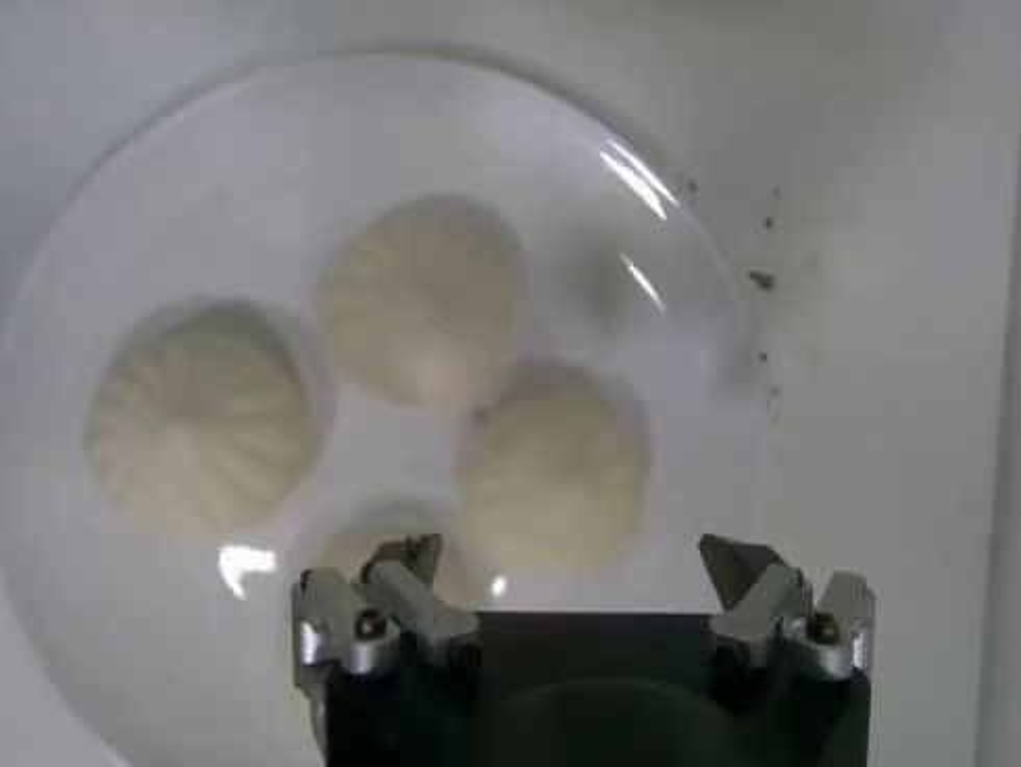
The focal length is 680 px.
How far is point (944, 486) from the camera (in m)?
0.360
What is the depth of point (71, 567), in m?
0.266
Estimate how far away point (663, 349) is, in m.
0.320
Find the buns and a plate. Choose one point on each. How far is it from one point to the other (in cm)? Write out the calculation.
Buns: pixel (417, 297), depth: about 30.1 cm
Plate: pixel (96, 603), depth: about 26.9 cm
Offset across the image: about 17.5 cm
Depth offset = 30.1 - 26.9 = 3.2 cm
Total distance = sqrt(offset across the image^2 + depth offset^2) = sqrt(17.5^2 + 3.2^2) = 17.8 cm
